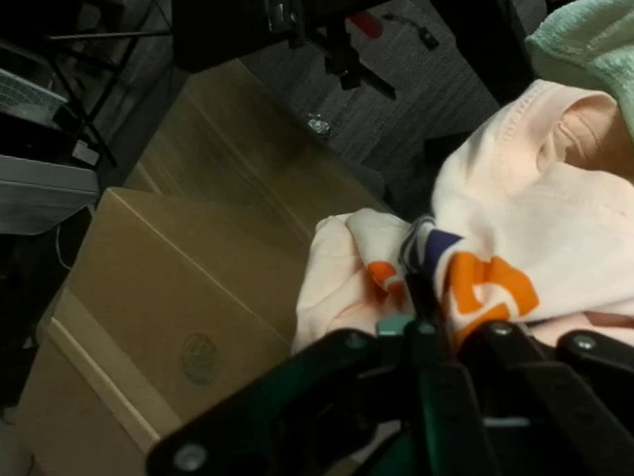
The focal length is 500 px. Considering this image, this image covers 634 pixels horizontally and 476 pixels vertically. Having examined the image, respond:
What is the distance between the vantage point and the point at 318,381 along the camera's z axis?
10.5 cm

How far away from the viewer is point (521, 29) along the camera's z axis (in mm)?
736

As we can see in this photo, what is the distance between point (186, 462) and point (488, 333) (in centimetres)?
7.7

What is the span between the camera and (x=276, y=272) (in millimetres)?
604

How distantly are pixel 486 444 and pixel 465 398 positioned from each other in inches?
0.56

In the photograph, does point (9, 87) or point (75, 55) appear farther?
point (9, 87)

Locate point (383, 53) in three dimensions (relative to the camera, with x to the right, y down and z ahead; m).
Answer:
(0.208, -0.572, 1.550)

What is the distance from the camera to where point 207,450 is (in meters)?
0.087

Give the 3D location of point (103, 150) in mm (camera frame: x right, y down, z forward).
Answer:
(-948, -388, 2298)

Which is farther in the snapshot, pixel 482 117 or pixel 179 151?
pixel 482 117

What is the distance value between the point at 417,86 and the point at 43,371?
1217mm

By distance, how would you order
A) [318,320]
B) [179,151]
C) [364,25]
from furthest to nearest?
[179,151]
[364,25]
[318,320]

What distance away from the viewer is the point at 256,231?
2.356 feet

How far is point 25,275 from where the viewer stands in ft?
8.740

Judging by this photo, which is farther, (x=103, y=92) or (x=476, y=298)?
(x=103, y=92)

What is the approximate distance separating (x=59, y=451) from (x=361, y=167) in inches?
38.22

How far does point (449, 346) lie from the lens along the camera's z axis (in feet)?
0.424

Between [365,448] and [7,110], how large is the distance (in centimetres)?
285.9

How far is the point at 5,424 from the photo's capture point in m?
1.205

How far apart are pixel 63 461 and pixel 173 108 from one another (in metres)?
0.600

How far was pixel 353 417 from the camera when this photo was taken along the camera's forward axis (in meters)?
0.121

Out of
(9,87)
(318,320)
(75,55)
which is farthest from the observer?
(9,87)

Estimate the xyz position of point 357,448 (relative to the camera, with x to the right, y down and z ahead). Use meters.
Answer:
(0.010, 0.050, 0.119)
